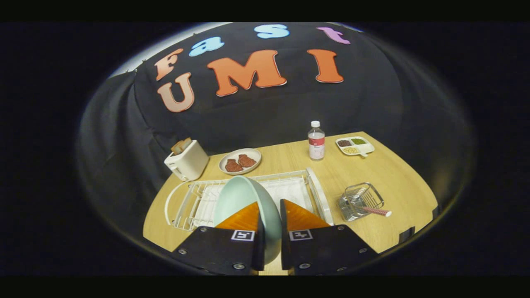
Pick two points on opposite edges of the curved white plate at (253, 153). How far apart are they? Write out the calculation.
Real size ~ 19.7 cm
Edge pixels: (219, 168), (261, 155)
Apparent size = sqrt((261 - 219)**2 + (168 - 155)**2) = 44 px
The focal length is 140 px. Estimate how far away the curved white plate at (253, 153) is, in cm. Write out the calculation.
Distance from the camera = focal length * real size / apparent size = 140 * 19.7 / 44 = 62.7 cm
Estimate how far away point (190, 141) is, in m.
0.571
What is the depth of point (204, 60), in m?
0.445
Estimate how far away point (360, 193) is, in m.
0.284
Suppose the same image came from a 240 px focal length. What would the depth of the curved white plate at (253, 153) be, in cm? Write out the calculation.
Distance from the camera = focal length * real size / apparent size = 240 * 19.7 / 44 = 107.5 cm
